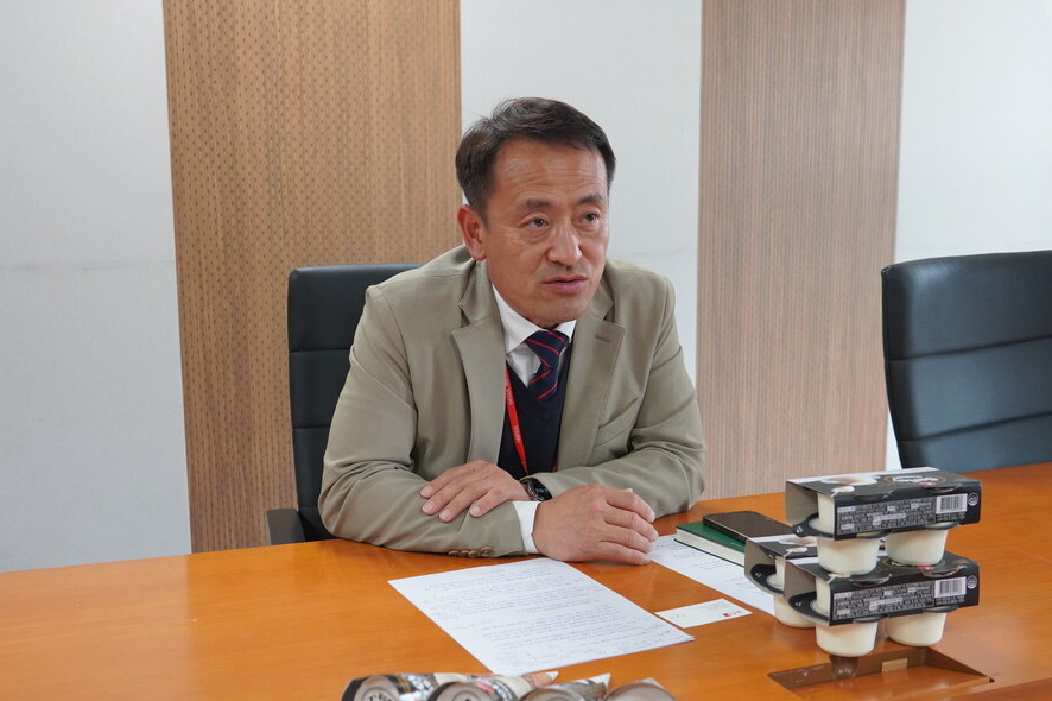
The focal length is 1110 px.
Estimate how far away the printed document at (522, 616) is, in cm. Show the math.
Endpoints: (390, 582), (690, 639)
Actual span ≈ 32.0 cm
Apparent span = sqrt((690 - 390)^2 + (639 - 582)^2) = 305 px
Distance = focal length * actual span / apparent span = 1110 * 32.0 / 305 = 116.5 cm
